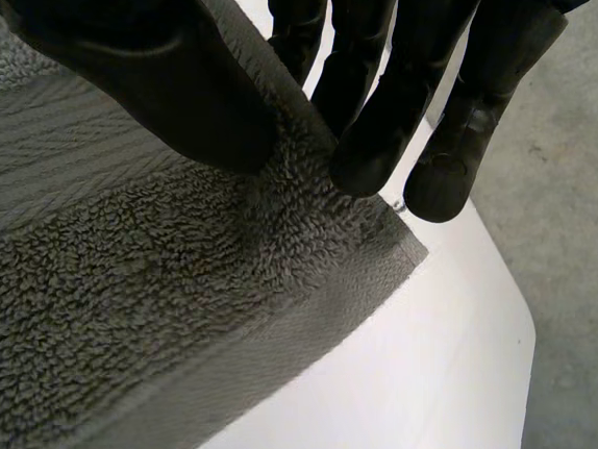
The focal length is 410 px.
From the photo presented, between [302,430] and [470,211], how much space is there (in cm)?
44.5

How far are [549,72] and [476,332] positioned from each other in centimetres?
34.1

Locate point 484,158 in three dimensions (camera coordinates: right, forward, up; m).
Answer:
(0.265, 0.578, 0.094)

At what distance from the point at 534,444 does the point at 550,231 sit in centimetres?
36.7

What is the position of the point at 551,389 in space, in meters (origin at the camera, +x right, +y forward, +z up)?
(0.393, 0.627, -0.256)

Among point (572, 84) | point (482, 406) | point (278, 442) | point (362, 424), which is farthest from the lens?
point (572, 84)

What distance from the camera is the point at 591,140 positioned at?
0.505 meters

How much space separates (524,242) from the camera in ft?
1.916

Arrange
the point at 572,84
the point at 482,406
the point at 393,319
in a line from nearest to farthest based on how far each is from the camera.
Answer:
the point at 393,319 < the point at 482,406 < the point at 572,84

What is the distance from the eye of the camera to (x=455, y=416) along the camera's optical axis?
1.120 ft

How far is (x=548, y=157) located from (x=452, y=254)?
0.213m

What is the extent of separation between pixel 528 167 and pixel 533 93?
0.097 metres

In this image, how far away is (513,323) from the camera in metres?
0.525

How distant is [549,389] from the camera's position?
629mm

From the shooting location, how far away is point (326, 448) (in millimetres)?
230

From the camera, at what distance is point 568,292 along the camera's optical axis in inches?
22.55

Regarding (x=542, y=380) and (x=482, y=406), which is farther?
(x=542, y=380)

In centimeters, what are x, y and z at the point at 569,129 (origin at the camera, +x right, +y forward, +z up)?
(34.6, 51.3, 12.1)

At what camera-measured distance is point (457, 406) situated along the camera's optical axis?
34.9cm

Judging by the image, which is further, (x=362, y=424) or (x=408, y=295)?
(x=408, y=295)

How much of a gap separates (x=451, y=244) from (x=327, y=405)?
0.964 feet

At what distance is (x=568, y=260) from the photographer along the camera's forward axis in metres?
0.561

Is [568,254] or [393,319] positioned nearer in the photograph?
[393,319]
